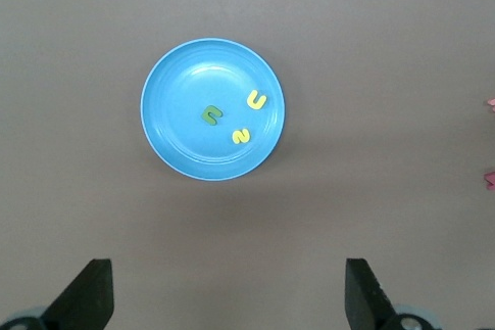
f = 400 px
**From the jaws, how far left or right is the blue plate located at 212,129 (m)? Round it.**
Something like 0.05 m left.

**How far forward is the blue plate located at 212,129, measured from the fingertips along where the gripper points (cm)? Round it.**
I'd say 40 cm.

